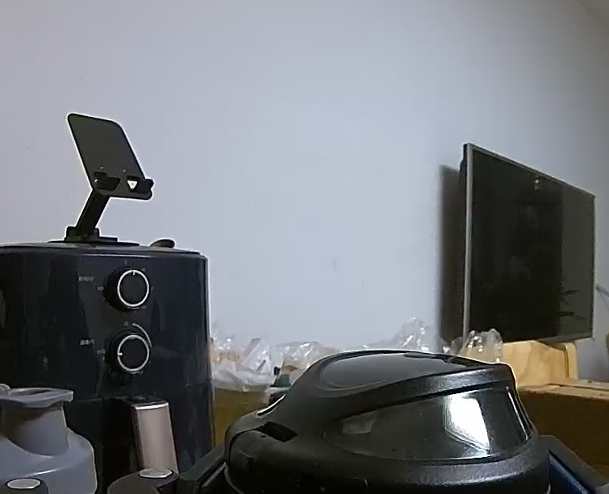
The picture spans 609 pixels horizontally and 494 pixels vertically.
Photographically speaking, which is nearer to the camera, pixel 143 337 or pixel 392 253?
pixel 143 337

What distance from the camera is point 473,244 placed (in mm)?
1535

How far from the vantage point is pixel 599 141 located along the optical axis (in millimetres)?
2383

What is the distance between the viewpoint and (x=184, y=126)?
106.9cm

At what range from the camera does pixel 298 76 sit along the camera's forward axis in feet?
4.105

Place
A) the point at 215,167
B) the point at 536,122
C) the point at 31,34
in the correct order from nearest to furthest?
1. the point at 31,34
2. the point at 215,167
3. the point at 536,122

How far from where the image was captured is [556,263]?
1885mm

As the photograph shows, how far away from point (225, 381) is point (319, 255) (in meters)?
0.582

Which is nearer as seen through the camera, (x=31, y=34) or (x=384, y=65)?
(x=31, y=34)

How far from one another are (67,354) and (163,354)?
3.69 inches

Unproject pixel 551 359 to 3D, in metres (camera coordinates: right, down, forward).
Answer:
(0.467, 0.210, 1.060)

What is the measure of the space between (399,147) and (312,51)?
0.344m

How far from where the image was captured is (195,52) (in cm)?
108.1

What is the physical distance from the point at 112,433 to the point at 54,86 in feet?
2.077

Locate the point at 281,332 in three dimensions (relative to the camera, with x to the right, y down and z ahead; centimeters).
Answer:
(-4.7, 17.2, 121.5)

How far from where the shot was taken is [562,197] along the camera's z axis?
193.1 centimetres

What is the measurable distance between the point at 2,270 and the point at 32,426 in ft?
0.897

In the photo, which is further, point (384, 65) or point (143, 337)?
point (384, 65)

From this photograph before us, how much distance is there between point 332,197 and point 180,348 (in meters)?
0.809

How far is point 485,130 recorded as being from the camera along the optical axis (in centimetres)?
174.2

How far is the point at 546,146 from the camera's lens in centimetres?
202.7

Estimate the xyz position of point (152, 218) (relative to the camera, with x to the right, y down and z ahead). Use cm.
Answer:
(-26.5, -5.2, 102.1)

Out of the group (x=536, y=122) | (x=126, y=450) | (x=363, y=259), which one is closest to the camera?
(x=126, y=450)
